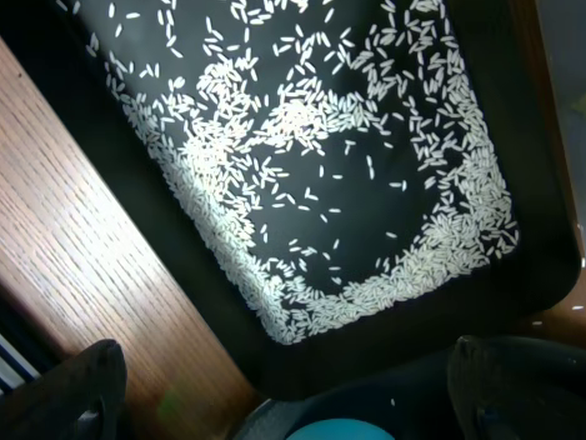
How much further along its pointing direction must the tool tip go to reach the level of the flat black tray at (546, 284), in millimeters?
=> 106 mm
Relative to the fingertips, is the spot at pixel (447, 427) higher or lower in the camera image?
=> Lower
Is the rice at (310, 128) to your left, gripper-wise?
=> No
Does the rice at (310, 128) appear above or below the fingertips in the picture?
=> Above
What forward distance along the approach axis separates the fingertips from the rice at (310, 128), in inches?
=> 5 in
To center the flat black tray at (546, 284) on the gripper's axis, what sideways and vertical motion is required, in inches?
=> Right: 5 in; down: 2 in
